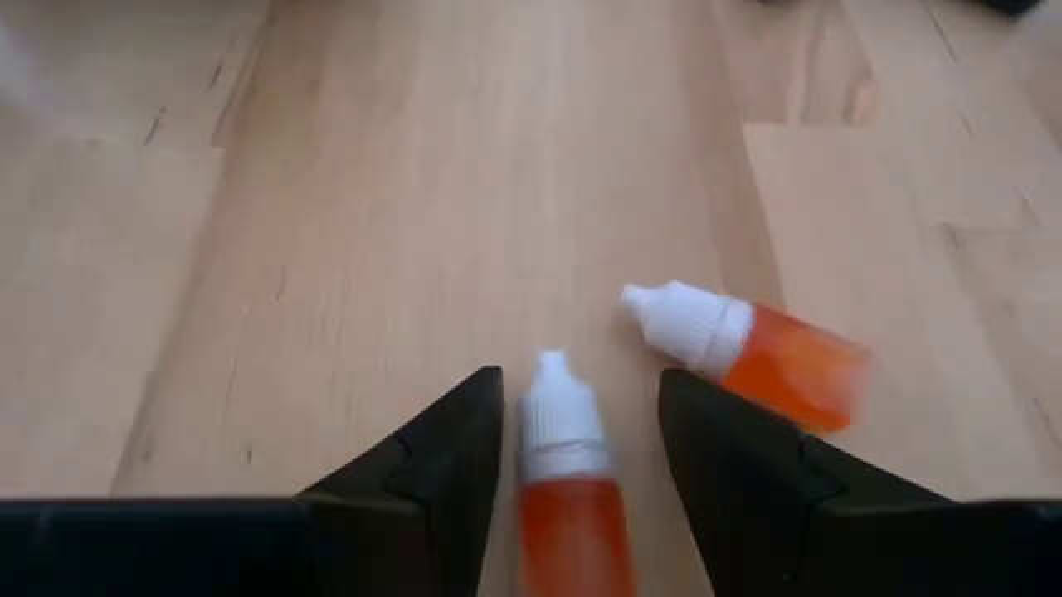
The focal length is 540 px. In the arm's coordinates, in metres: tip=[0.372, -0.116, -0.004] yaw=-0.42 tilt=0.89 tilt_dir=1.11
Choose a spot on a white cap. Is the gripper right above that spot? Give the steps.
White cap: pixel (694, 320)
Where the gripper would land: (585, 396)
Error right in the image ≈ 0.022 m
Error up in the image ≈ 0.014 m
Image right, in the arm's axes = (cos(yaw), sin(yaw)) = (cos(-0.42), sin(-0.42)) = (0.913, -0.408)
Image up, in the arm's axes = (-sin(yaw), cos(yaw)) = (0.408, 0.913)
Move = error right * image right + error up * image up = 0.022 * (0.913, -0.408) + 0.014 * (0.408, 0.913) = (0.026, 0.004) m
Target = tip + move = (0.372, -0.116) + (0.026, 0.004) = (0.398, -0.112) m
Length of the move = sqrt(0.026^2 + 0.004^2) = 0.026 m
Lined up (within 0.02 m)? 0.026 >= 0.02, so no
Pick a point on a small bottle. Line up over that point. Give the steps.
Small bottle: pixel (573, 528)
Where the gripper would land: (585, 396)
Error right in the image ≈ -0.004 m
Error up in the image ≈ -0.026 m
Image right, in the arm's axes = (cos(yaw), sin(yaw)) = (cos(-0.42), sin(-0.42)) = (0.913, -0.408)
Image up, in the arm's axes = (-sin(yaw), cos(yaw)) = (0.408, 0.913)
Move = error right * image right + error up * image up = -0.004 * (0.913, -0.408) + (-0.026) * (0.408, 0.913) = (-0.014, -0.022) m
Target = tip + move = (0.372, -0.116) + (-0.014, -0.022) = (0.358, -0.138) m
Length of the move = sqrt((-0.014)^2 + (-0.022)^2) = 0.026 m
Lined up before the move (within 0.02 m)? 0.026 >= 0.02, so no
